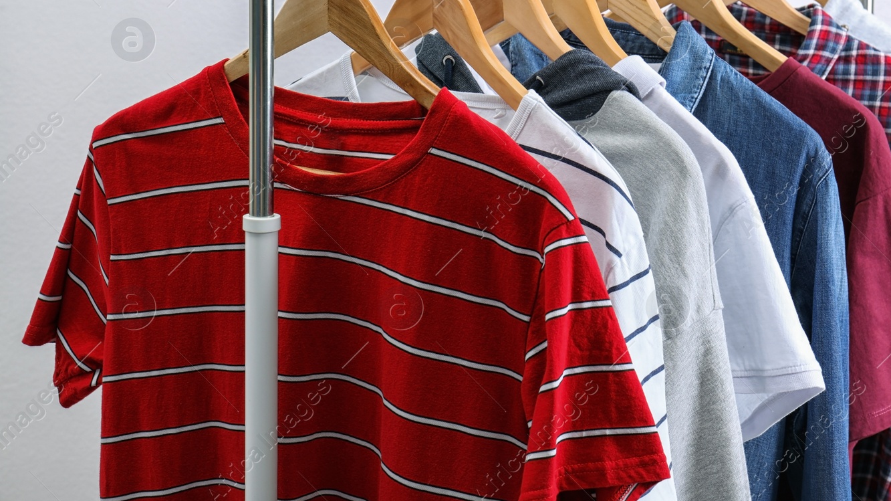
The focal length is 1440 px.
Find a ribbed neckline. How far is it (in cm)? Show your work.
Position in the image: (338, 129)
Edges: (220, 114), (432, 144)
Span in pixels = sqrt((432 - 220)^2 + (144 - 114)^2) = 214 px
Actual span: about 17.7 cm
Distance = focal length * actual span / span in pixels = 1440 * 17.7 / 214 = 119.1 cm
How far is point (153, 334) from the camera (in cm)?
121.9
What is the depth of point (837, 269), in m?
1.33
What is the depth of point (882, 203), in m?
1.36
